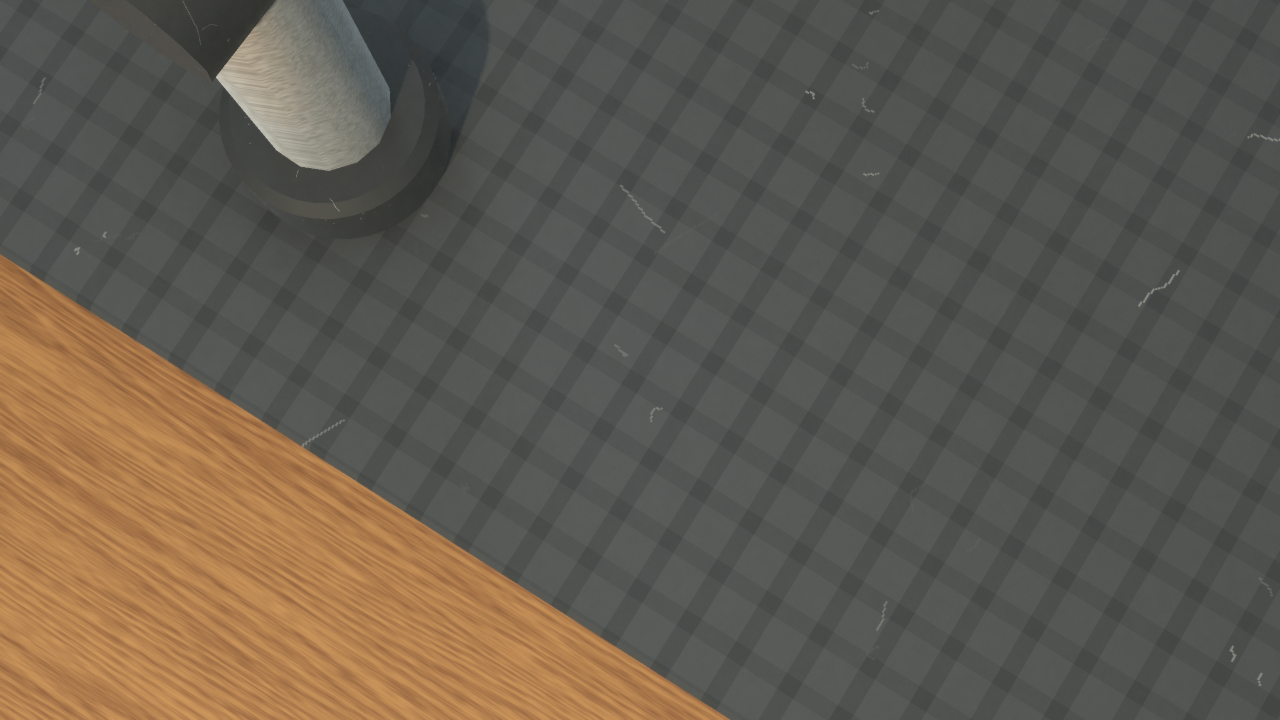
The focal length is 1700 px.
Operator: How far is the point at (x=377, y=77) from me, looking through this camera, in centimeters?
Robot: 50.8 centimeters
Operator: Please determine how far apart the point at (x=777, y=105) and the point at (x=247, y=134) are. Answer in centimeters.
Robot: 17.2 centimeters
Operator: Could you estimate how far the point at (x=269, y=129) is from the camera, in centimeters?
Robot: 49.0 centimeters
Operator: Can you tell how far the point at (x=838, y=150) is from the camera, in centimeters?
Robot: 56.0 centimeters
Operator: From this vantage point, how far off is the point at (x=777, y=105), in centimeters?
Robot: 56.3 centimeters
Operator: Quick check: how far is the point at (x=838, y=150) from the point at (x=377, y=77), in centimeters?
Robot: 15.4 centimeters
